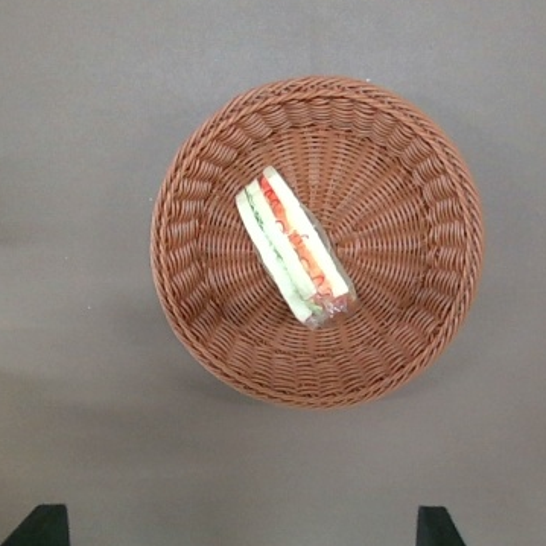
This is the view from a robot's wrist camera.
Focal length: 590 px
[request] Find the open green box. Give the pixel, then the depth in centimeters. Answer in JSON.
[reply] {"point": null, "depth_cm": null}
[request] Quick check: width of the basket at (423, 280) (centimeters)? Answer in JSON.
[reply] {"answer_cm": 29.0}
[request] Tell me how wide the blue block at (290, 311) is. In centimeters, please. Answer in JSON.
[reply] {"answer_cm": null}
